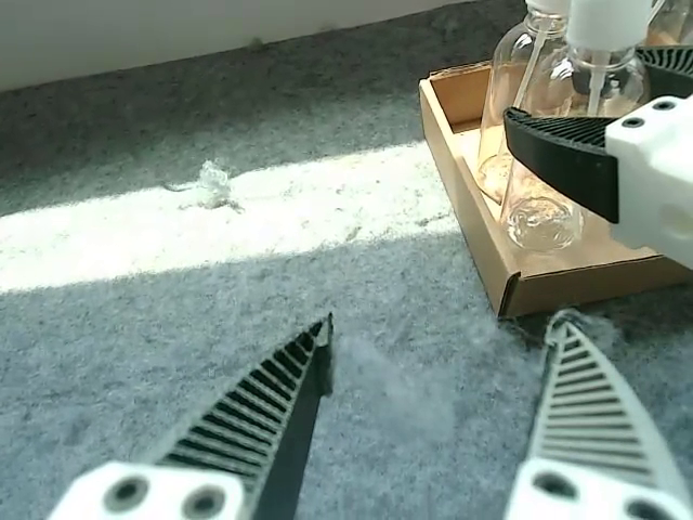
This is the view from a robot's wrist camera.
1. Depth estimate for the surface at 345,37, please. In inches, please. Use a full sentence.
Seen from the camera, the surface at 345,37 lies at a depth of 16.0 in.
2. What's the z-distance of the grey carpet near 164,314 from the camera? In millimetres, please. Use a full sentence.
Seen from the camera, the grey carpet near 164,314 lies at a depth of 274 mm.
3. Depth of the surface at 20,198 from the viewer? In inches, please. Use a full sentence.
The range from the camera to the surface at 20,198 is 13.4 in.
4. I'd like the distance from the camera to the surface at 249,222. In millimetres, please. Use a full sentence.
The estimated depth of the surface at 249,222 from the camera is 305 mm.
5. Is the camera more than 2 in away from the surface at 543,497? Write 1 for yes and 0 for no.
1
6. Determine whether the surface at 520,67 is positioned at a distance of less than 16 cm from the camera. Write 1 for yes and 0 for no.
0
